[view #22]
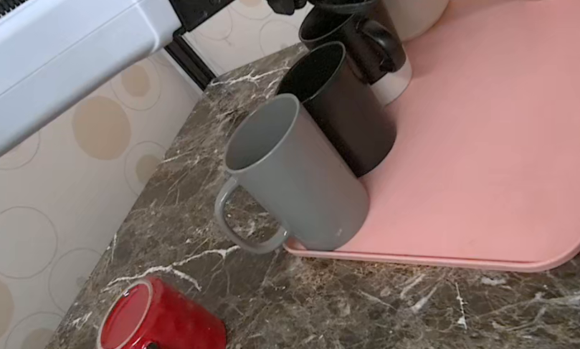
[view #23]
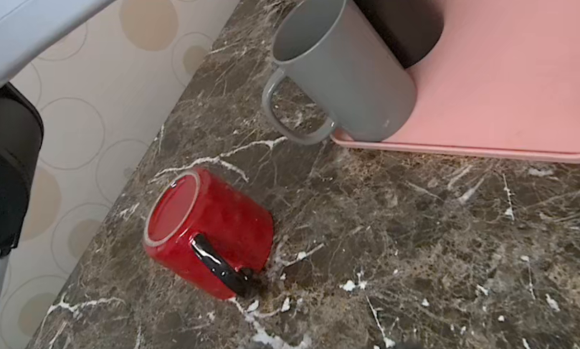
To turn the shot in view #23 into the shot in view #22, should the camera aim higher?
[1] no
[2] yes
2
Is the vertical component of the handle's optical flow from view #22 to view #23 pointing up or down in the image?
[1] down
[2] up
2
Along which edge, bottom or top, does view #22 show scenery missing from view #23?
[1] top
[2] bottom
1
